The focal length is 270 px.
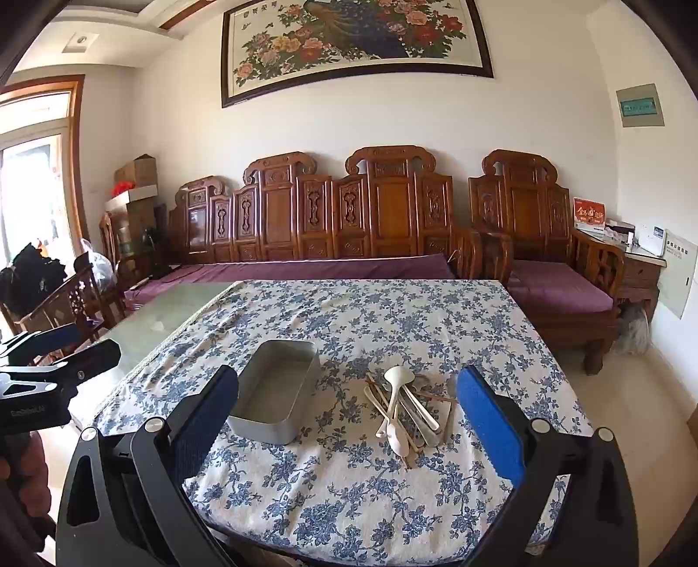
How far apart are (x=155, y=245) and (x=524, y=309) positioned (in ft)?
7.579

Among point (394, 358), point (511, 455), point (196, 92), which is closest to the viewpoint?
point (511, 455)

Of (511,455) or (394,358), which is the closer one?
(511,455)

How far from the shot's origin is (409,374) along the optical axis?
454 mm

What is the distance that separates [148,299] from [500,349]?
177.6 centimetres

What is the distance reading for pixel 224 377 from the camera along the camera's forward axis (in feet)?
0.323

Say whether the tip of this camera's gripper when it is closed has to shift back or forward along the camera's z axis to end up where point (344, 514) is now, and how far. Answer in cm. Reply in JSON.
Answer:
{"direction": "forward", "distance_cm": 11.9}

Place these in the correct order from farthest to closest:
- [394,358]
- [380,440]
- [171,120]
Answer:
[171,120] → [394,358] → [380,440]

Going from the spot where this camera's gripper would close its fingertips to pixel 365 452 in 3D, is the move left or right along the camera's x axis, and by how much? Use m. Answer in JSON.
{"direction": "right", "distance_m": 0.025}

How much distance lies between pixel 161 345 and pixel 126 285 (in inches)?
53.04

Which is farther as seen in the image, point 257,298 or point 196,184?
point 196,184

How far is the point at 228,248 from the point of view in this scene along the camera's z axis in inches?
68.39

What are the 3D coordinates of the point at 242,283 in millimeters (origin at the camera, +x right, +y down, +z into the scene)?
(-411, -44, 1001)

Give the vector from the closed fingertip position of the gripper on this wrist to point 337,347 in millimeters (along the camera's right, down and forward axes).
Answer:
(-22, 80, 453)

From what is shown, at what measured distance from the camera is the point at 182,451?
0.204ft

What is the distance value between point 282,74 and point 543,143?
5.631 feet

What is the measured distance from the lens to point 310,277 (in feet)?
4.351

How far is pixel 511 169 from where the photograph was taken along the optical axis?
1236 mm

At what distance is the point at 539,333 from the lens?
34.48 inches

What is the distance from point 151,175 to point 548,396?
2.727m

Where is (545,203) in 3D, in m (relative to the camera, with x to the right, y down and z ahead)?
(1.188, -0.543, 1.219)

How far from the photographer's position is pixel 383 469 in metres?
0.309

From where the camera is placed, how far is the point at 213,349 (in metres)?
0.600

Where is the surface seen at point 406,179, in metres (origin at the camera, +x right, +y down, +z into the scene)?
(0.337, -0.653, 1.404)

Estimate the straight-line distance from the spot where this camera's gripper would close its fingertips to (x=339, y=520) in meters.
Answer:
0.263

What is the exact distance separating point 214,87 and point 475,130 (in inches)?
73.12

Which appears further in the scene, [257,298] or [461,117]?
[461,117]
